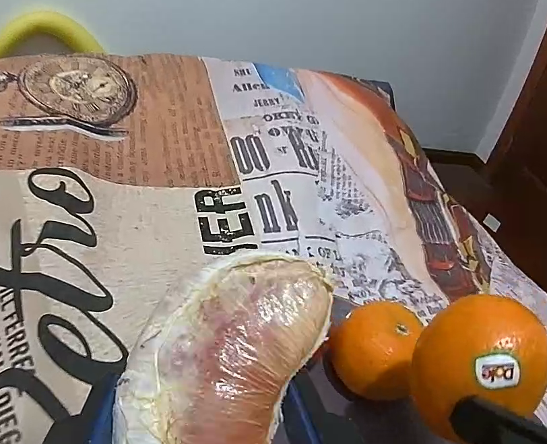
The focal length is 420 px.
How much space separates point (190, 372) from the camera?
95 millimetres

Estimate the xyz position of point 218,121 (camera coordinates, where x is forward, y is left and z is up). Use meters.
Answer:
(0.428, 0.055, 0.107)

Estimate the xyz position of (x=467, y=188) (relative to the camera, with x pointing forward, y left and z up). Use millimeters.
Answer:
(1920, -980, 191)

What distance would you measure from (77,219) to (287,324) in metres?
0.22

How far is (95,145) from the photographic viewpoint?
34.2 centimetres

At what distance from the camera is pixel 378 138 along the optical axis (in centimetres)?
45.6

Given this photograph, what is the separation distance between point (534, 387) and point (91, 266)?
0.26m

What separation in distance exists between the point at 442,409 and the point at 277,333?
0.281ft

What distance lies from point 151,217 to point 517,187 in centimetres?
210.1

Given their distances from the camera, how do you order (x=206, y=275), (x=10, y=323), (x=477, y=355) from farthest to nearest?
(x=10, y=323) > (x=477, y=355) > (x=206, y=275)

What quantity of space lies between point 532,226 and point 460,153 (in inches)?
21.65

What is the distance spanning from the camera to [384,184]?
40.3 cm

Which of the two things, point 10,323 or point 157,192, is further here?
point 157,192

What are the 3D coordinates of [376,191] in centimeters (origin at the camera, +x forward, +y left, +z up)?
(39.4, -10.0, 3.1)

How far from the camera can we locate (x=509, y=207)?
192.8 cm

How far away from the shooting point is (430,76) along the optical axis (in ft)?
5.38

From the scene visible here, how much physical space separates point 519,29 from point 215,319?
2.24m

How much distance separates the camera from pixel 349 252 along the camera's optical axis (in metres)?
0.34

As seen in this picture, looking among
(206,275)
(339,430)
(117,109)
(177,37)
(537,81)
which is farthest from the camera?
(537,81)

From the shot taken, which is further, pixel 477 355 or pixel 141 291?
pixel 141 291

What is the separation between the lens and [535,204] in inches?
70.79

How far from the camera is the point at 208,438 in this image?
3.46 inches

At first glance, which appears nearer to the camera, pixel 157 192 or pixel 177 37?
pixel 157 192
